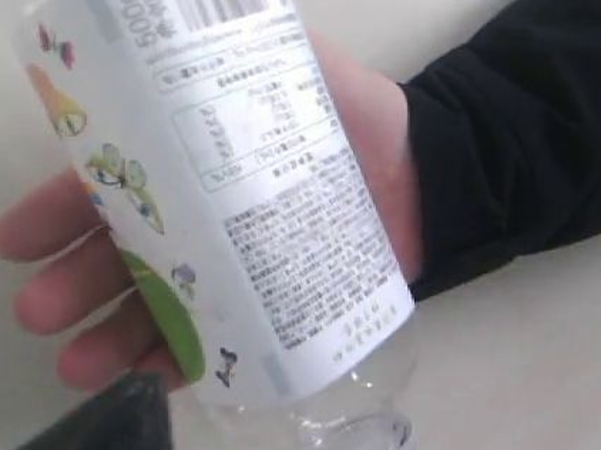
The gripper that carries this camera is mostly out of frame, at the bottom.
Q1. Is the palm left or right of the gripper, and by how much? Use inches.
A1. 0.4 left

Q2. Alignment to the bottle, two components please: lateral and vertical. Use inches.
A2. 1.5 left and 1.3 up

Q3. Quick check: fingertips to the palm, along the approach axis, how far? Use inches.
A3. 4.5

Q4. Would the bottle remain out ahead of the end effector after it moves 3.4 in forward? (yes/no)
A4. No

